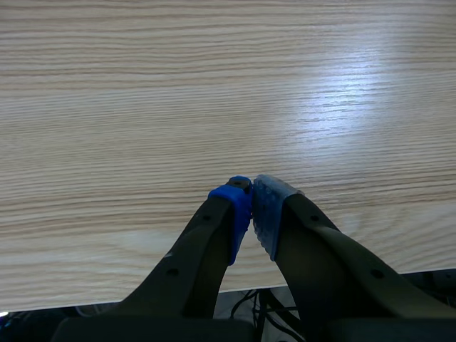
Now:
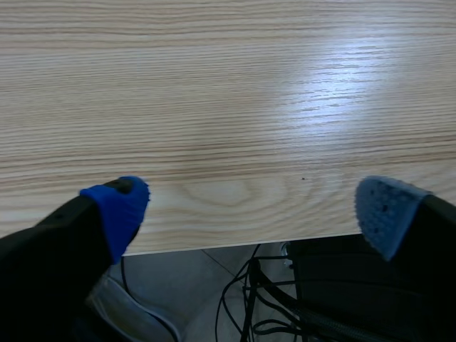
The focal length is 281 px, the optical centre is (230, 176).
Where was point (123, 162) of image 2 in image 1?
[141, 203]
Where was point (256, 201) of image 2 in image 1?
hidden
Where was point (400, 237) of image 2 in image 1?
on the gripper
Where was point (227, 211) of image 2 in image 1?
[246, 253]
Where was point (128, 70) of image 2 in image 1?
[145, 110]
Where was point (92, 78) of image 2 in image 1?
[110, 118]
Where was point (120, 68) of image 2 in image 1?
[137, 108]
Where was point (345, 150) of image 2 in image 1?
[363, 189]
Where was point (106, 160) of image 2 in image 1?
[124, 201]
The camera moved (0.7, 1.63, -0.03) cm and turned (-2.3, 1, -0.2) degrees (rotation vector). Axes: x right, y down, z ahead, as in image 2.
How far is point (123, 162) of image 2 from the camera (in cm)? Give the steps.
Same point in image 1: (141, 203)
Lens distortion: small
Without the rotation = (141, 203) rotated by (2.3, -1, 0.2) degrees = (136, 191)
Shift in y = 191 - 162 = 29 px
Pixels from centre = 191 - 176 = 15 px
Depth = (focal length * move down - pixels from centre * move ahead) / shift = (281 * 1.63 - 15 * (-0.03)) / 29 = (458.03 - (-0.45)) / 29 = 458.48 / 29 = 15.8 cm
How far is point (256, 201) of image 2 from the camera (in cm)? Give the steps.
Same point in image 1: hidden, so can't triangulate
Depth by eye: about 15.3 cm
